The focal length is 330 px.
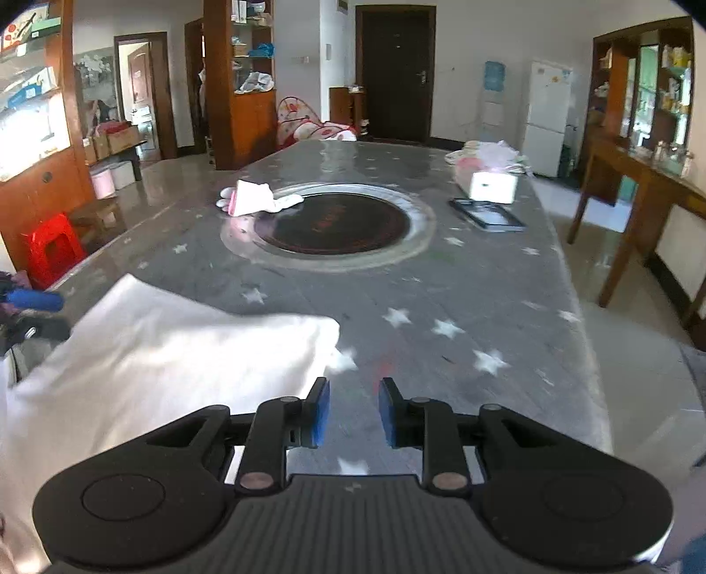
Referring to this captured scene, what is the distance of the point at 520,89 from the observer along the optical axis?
299.2cm

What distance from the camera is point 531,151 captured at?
3.102 meters

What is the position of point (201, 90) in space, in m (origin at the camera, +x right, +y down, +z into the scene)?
(-1.684, -2.399, 2.802)

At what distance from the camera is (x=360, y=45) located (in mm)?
3405

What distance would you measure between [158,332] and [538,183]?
382.1 centimetres

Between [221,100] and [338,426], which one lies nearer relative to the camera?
[338,426]

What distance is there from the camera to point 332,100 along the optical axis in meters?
3.402

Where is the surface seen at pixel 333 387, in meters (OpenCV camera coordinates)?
(-0.014, 0.061, 0.239)

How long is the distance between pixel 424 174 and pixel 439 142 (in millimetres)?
3876

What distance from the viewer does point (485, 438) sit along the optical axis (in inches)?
2.98

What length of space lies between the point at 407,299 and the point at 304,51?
387.2cm

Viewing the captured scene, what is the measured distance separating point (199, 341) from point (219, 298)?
0.229ft

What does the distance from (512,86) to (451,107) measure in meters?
0.883

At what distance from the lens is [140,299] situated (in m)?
0.308

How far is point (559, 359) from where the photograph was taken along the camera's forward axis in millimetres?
254

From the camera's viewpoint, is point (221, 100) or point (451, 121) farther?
point (451, 121)

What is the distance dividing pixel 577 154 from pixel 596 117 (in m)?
0.592

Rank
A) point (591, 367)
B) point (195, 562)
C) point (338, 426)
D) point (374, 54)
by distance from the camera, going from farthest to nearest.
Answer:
point (374, 54)
point (591, 367)
point (338, 426)
point (195, 562)

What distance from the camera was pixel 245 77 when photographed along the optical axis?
2.911 meters

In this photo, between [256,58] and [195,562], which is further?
[256,58]

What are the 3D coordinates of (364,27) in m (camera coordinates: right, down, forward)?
(0.159, -3.731, 3.235)

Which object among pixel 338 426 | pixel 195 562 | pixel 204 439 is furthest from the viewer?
pixel 338 426

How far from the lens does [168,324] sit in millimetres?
279
